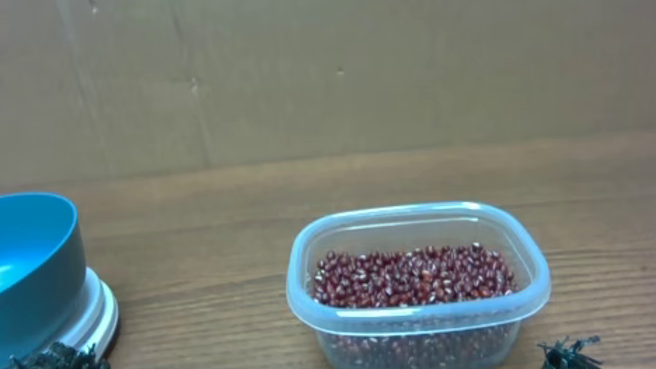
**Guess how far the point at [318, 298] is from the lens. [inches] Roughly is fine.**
12 in

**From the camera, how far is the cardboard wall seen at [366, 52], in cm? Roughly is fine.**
57 cm

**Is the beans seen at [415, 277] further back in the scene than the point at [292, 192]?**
no

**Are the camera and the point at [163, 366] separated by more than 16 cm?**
yes

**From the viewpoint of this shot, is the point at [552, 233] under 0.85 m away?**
yes

